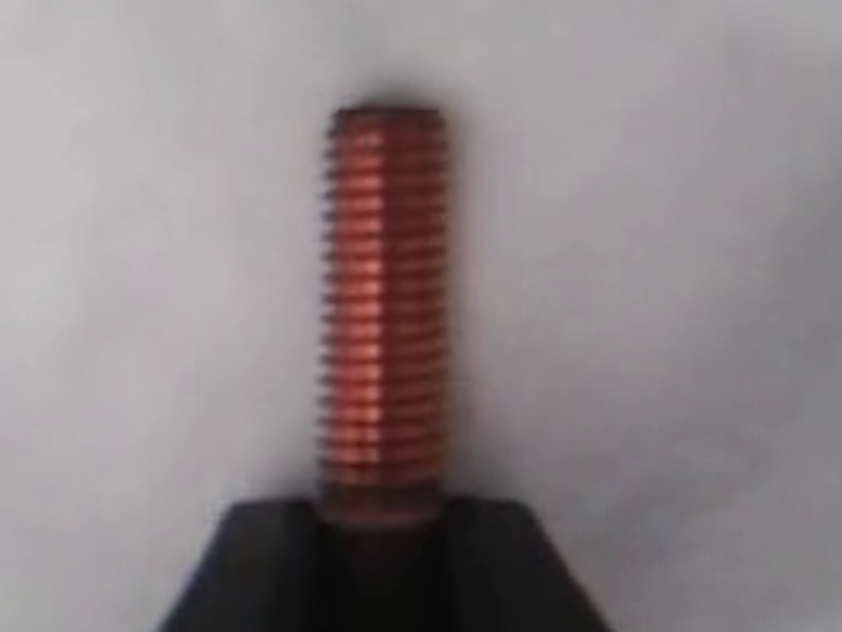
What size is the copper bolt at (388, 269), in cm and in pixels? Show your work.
Physical span ~ 2.8 cm
Opposite edges: (383, 498), (392, 105)
Span in the image = sqrt((392 - 383)**2 + (498 - 105)**2) = 393 px
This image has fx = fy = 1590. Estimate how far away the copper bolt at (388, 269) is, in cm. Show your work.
Distance from the camera = focal length * physical span / span in the image = 1590 * 2.8 / 393 = 11.3 cm
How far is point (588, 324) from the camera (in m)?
0.118
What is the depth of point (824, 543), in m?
0.119
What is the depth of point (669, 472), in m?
0.119
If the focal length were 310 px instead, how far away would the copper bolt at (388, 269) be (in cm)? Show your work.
Distance from the camera = focal length * physical span / span in the image = 310 * 2.8 / 393 = 2.2 cm
